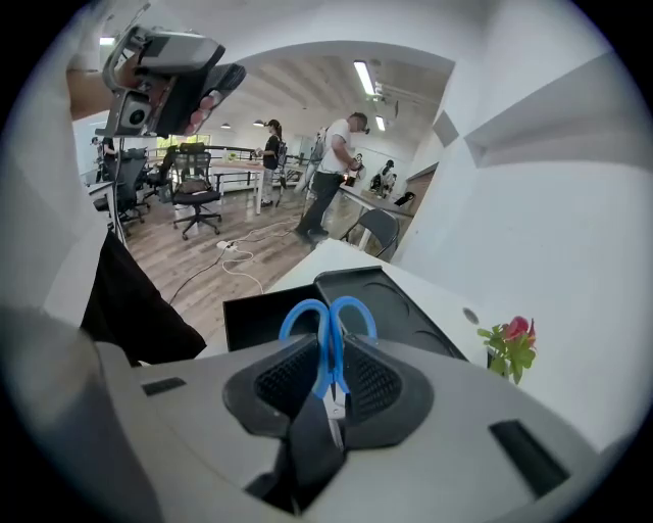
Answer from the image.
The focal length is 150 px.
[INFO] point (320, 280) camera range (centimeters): 23.4
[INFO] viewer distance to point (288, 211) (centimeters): 284.8
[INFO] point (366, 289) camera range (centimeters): 24.4
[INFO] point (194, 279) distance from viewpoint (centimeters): 108.5
